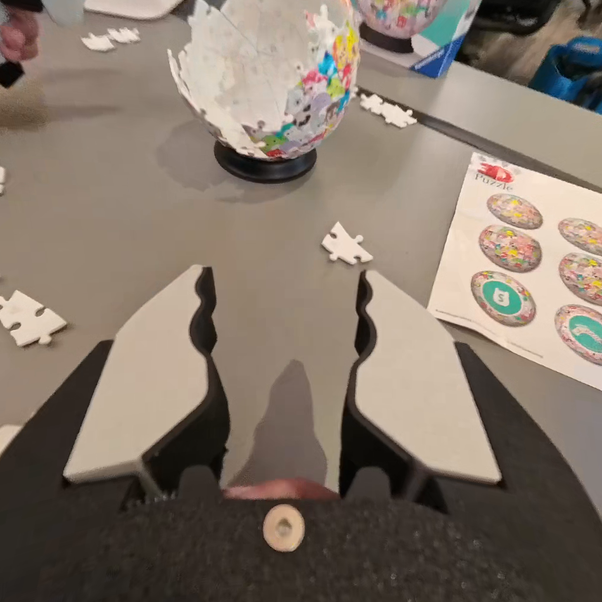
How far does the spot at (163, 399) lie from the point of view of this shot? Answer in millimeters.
72 millimeters
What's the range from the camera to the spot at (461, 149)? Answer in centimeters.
33 centimeters
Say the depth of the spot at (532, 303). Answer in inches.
9 inches
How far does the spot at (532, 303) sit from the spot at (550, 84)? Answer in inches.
73 inches
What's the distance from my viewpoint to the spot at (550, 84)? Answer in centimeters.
151 centimeters
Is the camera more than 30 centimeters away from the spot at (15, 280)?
no
